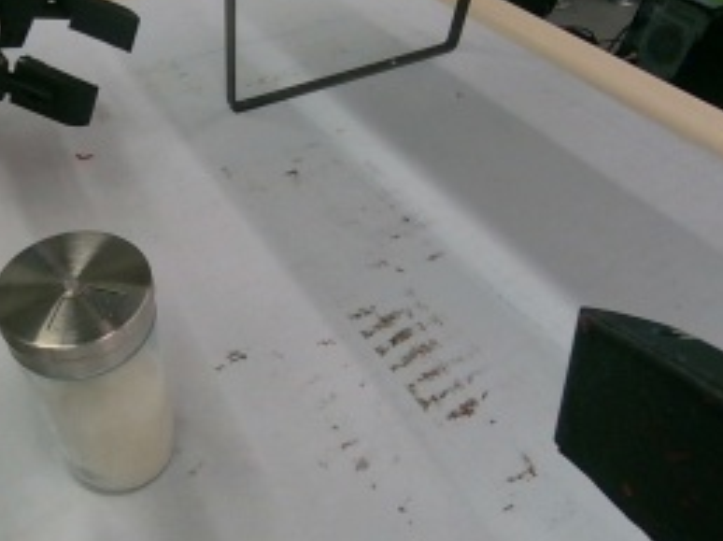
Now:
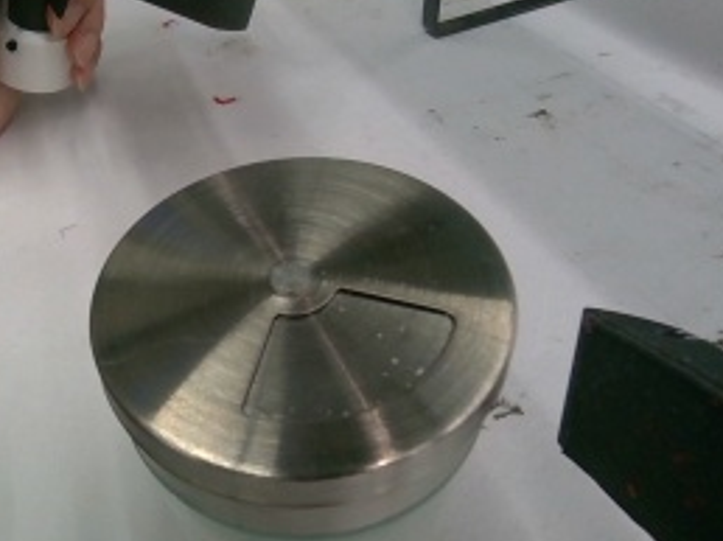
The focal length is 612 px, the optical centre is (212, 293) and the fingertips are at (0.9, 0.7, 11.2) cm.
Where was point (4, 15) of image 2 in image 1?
out of view
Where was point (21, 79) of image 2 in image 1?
out of view
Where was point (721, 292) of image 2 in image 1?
[366, 287]
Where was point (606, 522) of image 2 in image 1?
[278, 412]
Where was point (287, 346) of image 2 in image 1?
[73, 308]
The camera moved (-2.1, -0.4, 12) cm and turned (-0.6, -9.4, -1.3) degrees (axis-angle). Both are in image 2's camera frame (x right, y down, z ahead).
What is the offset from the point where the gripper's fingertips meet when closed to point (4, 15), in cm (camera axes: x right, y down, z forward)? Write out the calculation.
Match in image 1: out of view, so can't triangulate
Depth by eye ~ 26.1 cm
Right of the camera ~ -9.0 cm
Down from the camera ~ -12.0 cm
Offset = (right, down, depth) - fingertips = (-9.0, -12.0, 26.1) - (0.9, 0.7, 11.2) = (-9.9, -12.7, 14.9) cm
Between the fingers? no
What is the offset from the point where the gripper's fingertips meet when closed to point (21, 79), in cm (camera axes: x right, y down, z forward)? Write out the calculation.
Match in image 1: out of view, so can't triangulate
Depth by eye ~ 27.3 cm
Right of the camera = (x - centre x) * depth / focal length = (21 - 212) * 27.3 / 612 = -8.5 cm
Down from the camera = (y - centre y) * depth / focal length = (79 - 293) * 27.3 / 612 = -9.5 cm
Offset = (right, down, depth) - fingertips = (-8.5, -9.5, 27.3) - (0.9, 0.7, 11.2) = (-9.4, -10.2, 16.1) cm
Between the fingers? no
